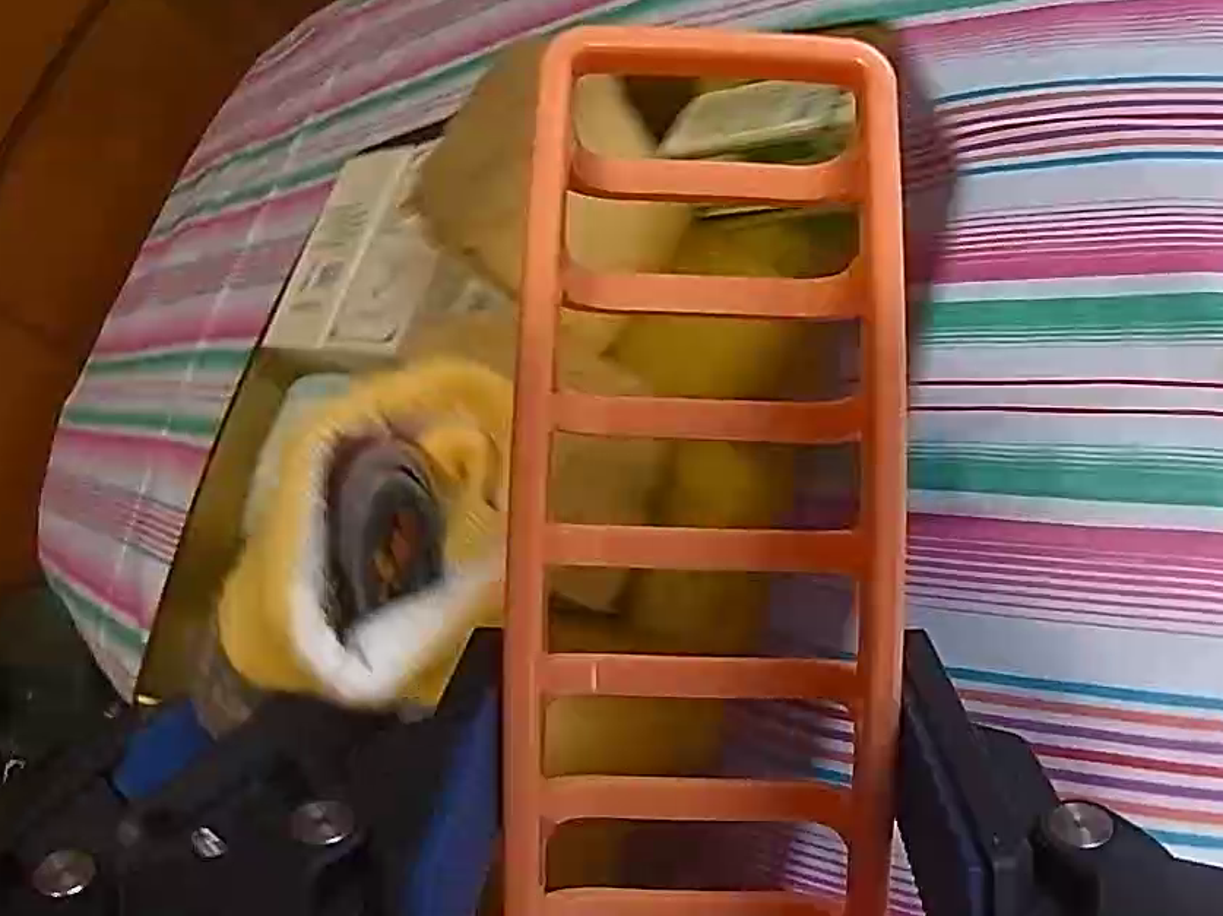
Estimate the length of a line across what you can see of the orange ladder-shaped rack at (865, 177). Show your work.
Physical size ≈ 5.0 cm
Edges: (509, 540), (903, 550)
Size in the image = √((903 - 509)² + (550 - 540)²) = 394 px
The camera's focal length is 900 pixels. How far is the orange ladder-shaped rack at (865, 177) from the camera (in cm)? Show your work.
Depth = focal length · physical size / size in the image = 900 · 5.0 / 394 = 11.4 cm
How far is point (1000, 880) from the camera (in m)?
0.073
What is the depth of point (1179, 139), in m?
0.219
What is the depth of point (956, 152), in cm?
26.1
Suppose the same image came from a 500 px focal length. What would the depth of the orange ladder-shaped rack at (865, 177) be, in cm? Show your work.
Depth = focal length · physical size / size in the image = 500 · 5.0 / 394 = 6.3 cm
